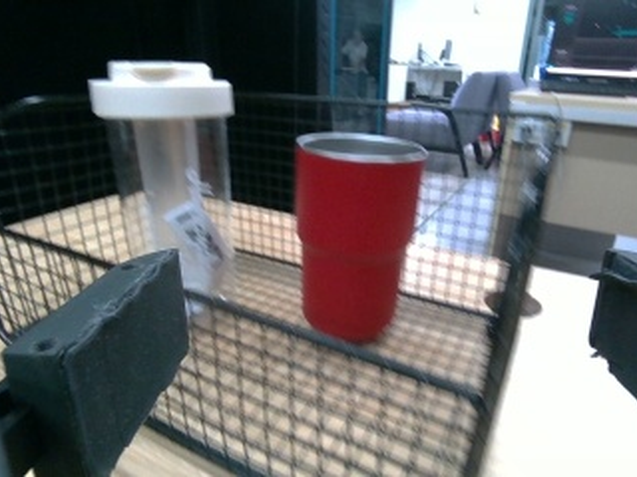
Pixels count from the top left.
distance from camera to the spot at pixel (26, 68): 1114 millimetres.
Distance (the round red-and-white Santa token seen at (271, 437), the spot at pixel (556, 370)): Not in the image.
the spot at pixel (82, 116) depth from viewpoint: 1258 millimetres.
